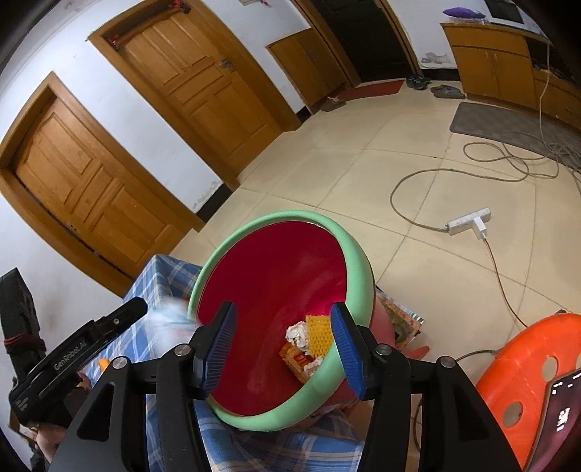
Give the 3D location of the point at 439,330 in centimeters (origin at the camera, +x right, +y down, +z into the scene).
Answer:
(43.6, 23.4, 49.8)

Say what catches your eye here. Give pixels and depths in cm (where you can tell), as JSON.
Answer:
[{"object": "power strip", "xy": [468, 222], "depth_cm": 56.7}, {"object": "orange plastic stool", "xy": [527, 356]}, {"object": "lit phone screen", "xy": [559, 410]}]

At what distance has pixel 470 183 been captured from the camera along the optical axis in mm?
662

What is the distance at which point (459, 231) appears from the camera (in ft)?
1.989

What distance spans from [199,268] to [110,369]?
19.53 inches

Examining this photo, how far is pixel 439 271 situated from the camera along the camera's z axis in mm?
594

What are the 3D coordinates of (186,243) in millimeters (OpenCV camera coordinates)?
(-860, -41, 1807)

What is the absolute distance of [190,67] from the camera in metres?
1.364

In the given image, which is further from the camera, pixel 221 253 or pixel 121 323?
pixel 221 253

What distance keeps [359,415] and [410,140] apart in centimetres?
130.1

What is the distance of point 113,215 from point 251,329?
6.135 ft

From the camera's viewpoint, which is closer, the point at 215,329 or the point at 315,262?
the point at 215,329

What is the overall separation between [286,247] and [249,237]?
0.174 feet

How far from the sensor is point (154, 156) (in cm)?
136.8

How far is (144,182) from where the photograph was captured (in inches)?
60.76

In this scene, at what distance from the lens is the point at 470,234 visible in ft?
1.891

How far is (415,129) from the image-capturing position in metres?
1.045

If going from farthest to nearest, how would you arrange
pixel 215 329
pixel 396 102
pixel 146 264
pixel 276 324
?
pixel 146 264
pixel 396 102
pixel 276 324
pixel 215 329
